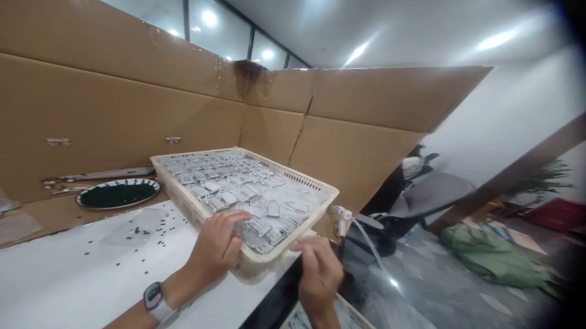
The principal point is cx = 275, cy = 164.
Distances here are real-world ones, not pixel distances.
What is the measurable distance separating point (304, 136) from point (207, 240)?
0.520 m

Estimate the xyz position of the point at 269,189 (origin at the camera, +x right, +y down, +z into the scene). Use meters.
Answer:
(-0.019, 0.109, 0.479)

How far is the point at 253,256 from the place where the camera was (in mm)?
248

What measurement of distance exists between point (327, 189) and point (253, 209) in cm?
32.3

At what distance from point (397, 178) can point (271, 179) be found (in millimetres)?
876

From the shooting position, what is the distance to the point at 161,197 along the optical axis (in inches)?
20.16

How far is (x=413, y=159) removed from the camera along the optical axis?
182.7 centimetres

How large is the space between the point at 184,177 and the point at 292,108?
50.5cm

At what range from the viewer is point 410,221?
2.871 ft

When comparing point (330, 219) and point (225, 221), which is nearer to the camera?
point (225, 221)

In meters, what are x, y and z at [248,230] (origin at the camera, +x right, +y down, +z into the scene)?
(-0.056, 0.186, 0.309)

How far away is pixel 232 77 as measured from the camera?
1.964ft

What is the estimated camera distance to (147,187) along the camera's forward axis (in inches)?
21.05

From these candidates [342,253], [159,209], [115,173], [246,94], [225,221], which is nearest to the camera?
[225,221]

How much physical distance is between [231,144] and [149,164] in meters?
0.374

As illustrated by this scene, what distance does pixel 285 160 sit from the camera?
2.245ft

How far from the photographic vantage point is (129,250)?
33.4cm

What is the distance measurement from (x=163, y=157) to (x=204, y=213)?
0.415 meters

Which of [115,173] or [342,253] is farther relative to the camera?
[342,253]

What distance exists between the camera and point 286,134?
0.632 meters

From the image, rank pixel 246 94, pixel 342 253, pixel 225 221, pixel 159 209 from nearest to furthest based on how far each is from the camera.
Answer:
pixel 225 221, pixel 159 209, pixel 246 94, pixel 342 253

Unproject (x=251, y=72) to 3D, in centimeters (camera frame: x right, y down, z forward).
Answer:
(-10.3, -53.3, 63.3)

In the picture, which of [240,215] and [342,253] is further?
[342,253]
